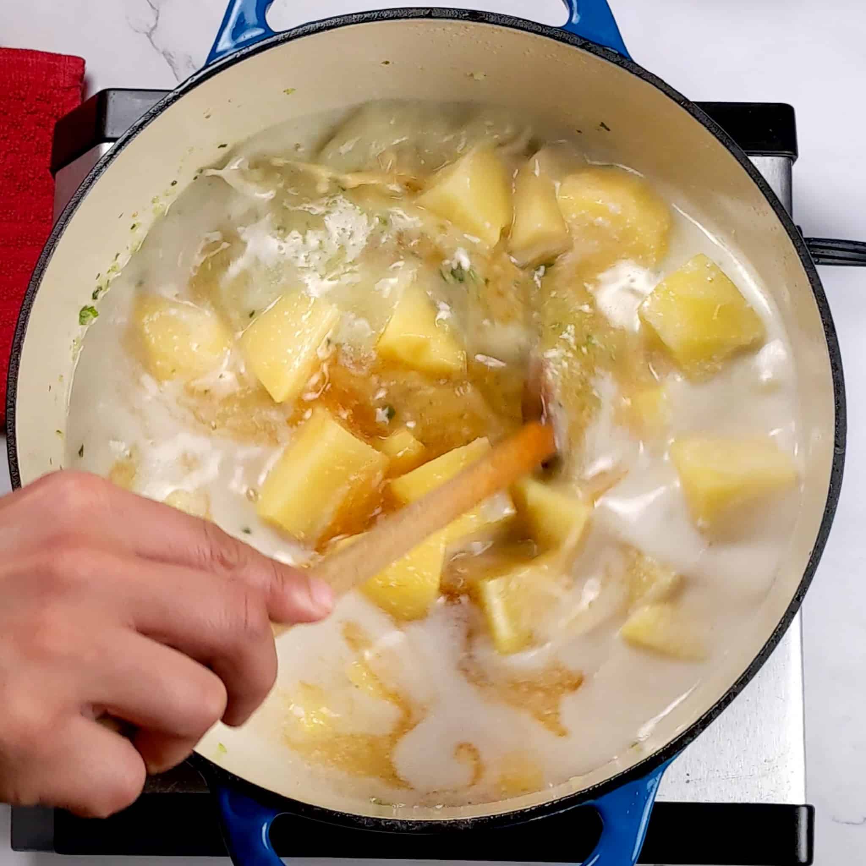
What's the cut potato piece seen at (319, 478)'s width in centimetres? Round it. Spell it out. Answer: four centimetres
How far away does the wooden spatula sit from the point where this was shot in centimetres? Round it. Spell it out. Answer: forty-six centimetres
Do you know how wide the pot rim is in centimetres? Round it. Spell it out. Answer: twenty-six centimetres
